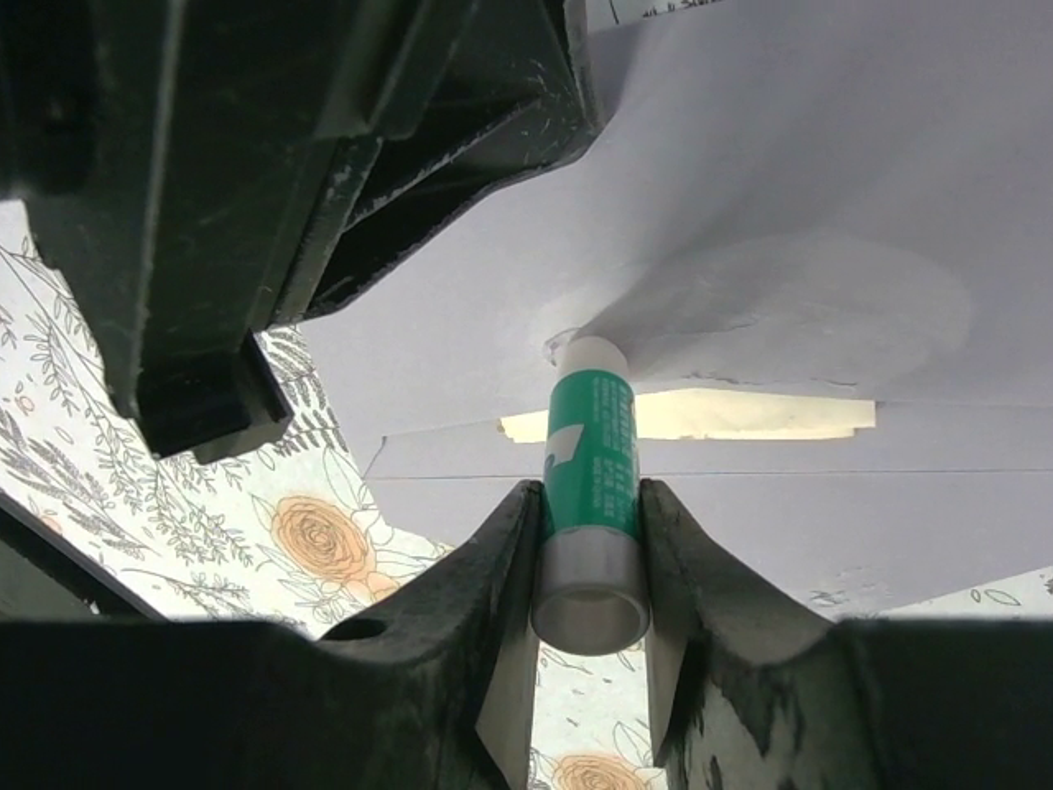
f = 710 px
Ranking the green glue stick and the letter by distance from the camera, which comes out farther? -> the letter
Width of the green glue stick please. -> 17 millimeters
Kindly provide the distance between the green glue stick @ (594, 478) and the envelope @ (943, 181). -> 91 millimeters
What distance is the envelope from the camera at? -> 140 millimeters
